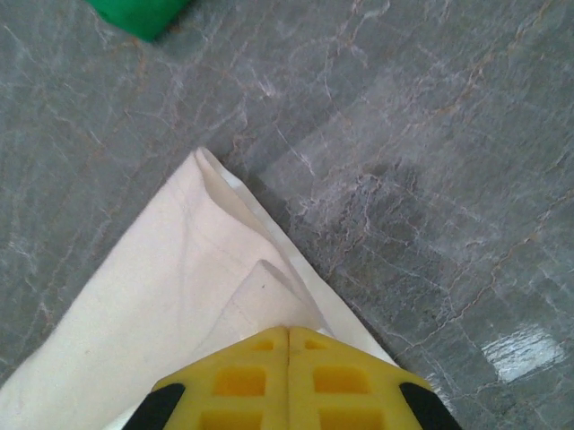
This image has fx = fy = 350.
distance camera to the surface at (x=320, y=150) = 16.8cm
the surface at (x=105, y=70) range from camera = 19.6cm
the surface at (x=265, y=100) observed depth = 17.3cm
